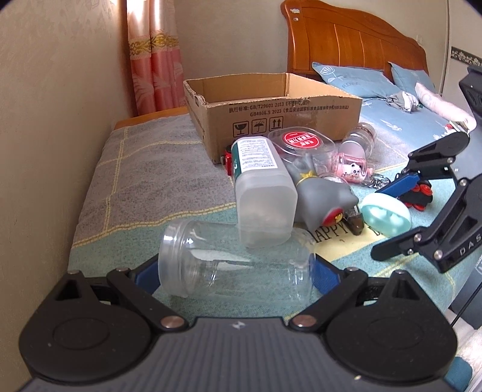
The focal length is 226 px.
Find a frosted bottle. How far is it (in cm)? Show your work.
Pixel: (262, 187)
Edge pixels: (235, 193), (295, 187)
Size in pixels = √((295 − 235)² + (193 − 187)²) = 60 px
Physical size ≈ 4.1 cm
Distance = focal length × physical size ÷ size in pixels = 226 × 4.1 ÷ 60 = 15.4 cm
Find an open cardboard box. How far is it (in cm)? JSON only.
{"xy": [271, 103], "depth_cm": 25.0}
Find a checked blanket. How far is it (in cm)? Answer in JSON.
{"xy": [136, 181], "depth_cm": 25.4}
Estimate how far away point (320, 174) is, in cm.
24.1
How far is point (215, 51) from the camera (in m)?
1.153
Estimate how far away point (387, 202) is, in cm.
18.4
